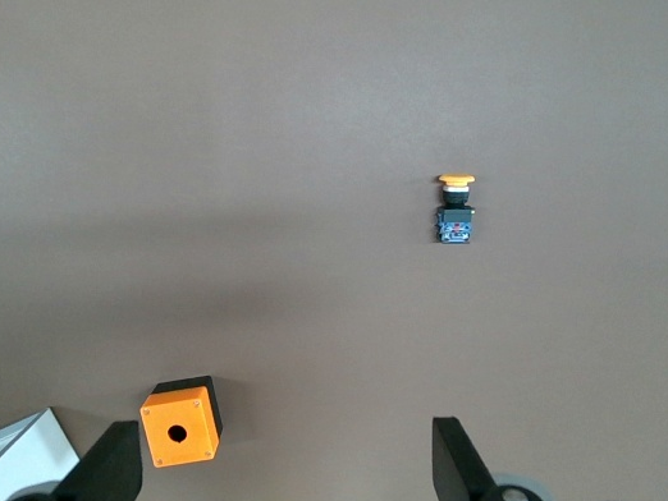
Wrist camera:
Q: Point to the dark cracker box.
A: This photo doesn't show any dark cracker box.
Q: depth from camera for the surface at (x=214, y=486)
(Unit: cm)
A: The camera is 64.7 centimeters from the surface at (x=214, y=486).
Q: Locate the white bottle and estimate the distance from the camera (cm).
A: This photo doesn't show any white bottle.
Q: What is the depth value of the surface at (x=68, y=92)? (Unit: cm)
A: Roughly 54.9 centimeters.
